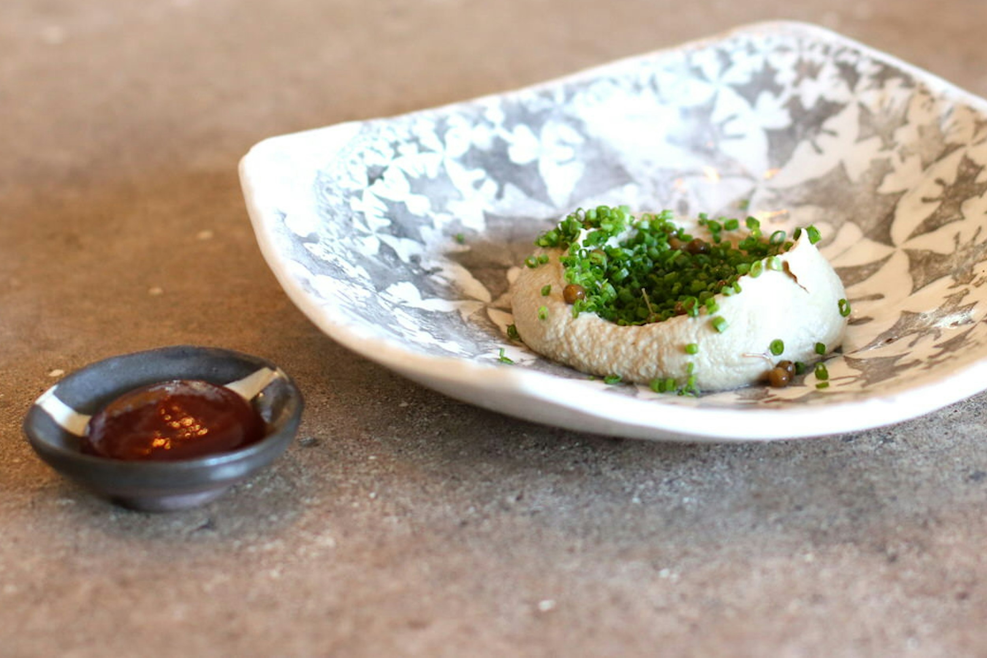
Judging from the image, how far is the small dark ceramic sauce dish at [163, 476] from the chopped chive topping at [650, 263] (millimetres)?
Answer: Around 132 millimetres, point to point.
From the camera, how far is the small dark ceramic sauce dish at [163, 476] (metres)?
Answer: Its depth is about 0.508 metres.
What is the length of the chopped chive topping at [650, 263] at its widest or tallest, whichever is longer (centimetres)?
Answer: Roughly 6.2 centimetres.
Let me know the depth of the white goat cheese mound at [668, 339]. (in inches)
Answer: The white goat cheese mound at [668, 339] sits about 21.5 inches away.
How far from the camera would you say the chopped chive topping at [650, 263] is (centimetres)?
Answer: The camera is 57.5 centimetres from the chopped chive topping at [650, 263].
